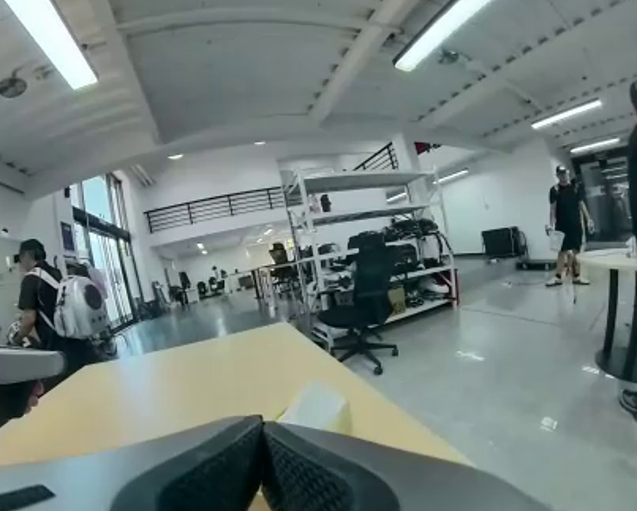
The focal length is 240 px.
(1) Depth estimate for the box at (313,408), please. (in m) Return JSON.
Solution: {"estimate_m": 0.192}
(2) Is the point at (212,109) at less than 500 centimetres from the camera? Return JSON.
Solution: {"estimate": true}
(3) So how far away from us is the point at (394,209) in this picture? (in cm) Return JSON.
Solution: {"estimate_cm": 293.2}
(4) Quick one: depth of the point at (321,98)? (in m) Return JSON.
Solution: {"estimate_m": 2.652}
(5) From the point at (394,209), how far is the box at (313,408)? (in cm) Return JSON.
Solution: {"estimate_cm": 297.0}
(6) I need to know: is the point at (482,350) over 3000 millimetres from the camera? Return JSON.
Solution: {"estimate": false}
